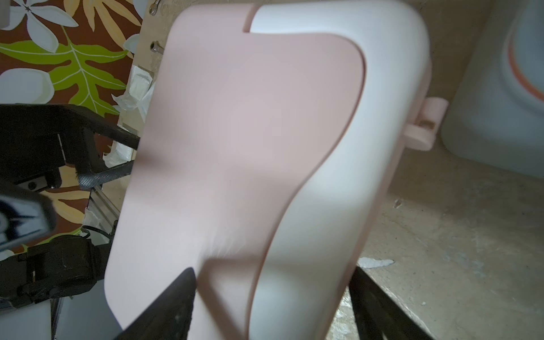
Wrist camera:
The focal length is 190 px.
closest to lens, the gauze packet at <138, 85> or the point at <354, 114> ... point at <354, 114>
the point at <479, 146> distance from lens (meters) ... 0.163
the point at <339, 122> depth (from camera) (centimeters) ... 6.7
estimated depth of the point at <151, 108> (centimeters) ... 13.4
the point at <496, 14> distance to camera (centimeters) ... 16.6
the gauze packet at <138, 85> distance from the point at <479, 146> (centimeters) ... 63.1
